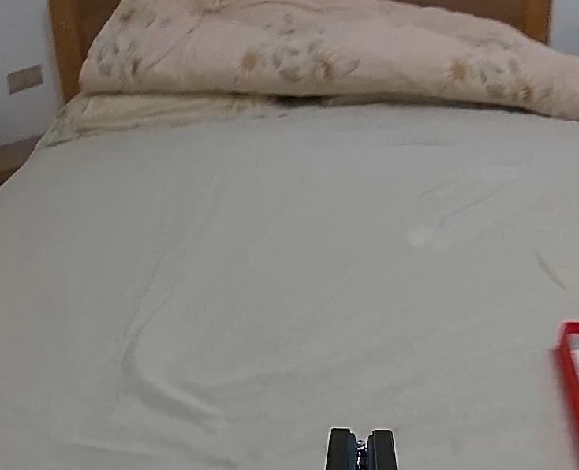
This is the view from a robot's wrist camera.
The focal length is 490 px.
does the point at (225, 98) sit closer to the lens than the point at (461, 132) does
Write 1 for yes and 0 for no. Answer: 0
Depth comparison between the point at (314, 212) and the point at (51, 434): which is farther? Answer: the point at (314, 212)
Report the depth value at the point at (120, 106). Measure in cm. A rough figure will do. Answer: 131 cm
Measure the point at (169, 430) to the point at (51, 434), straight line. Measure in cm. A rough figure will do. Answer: 13 cm
